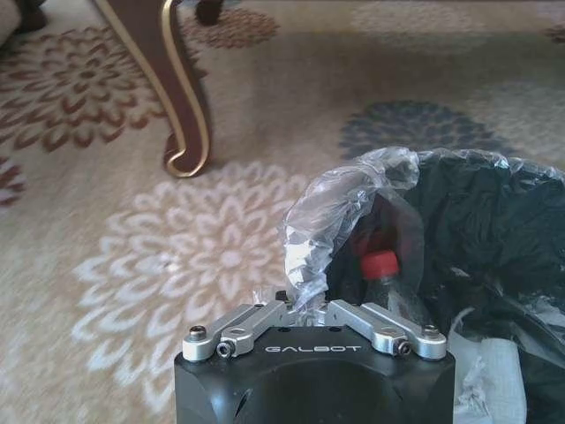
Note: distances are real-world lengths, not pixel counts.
Input: If I drew a straight line from the point at 78,314 to the point at 471,174, how long would it be?
Output: 505 mm
Input: Is the point at 471,174 set back farther from the camera than the point at 182,145? True or false?
Output: false
Input: Ranking the point at 78,314 and the point at 310,81 by distance from the camera, which comes out farther?
Output: The point at 310,81 is further away.
Input: What is the distance between the camera and the point at 499,122?
Output: That's 811 mm.
